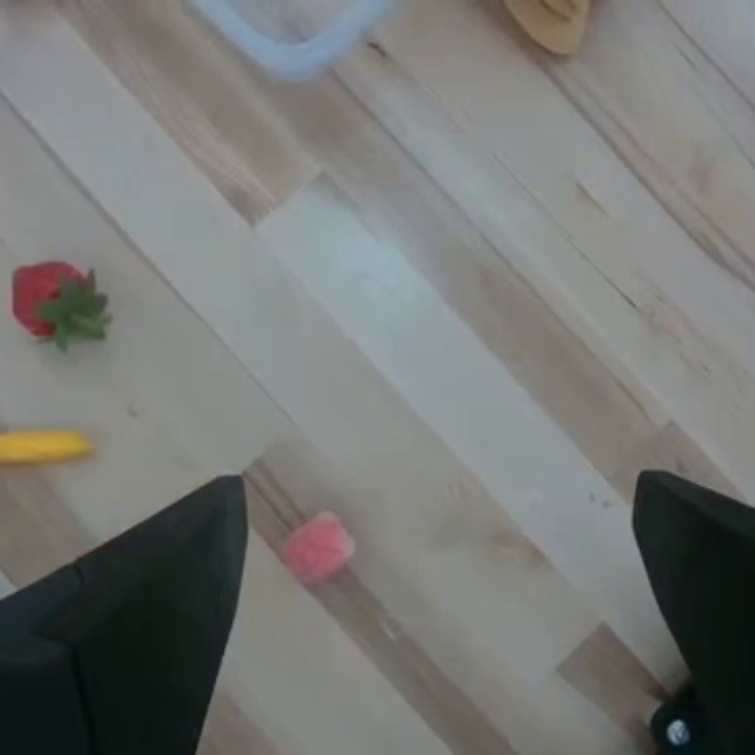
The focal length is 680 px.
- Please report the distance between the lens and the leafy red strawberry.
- 27.3 cm.
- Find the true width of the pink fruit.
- 2.8 cm.
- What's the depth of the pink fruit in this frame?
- 27.7 cm.
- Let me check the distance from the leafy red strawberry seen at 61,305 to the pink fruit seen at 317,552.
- 14.3 cm.
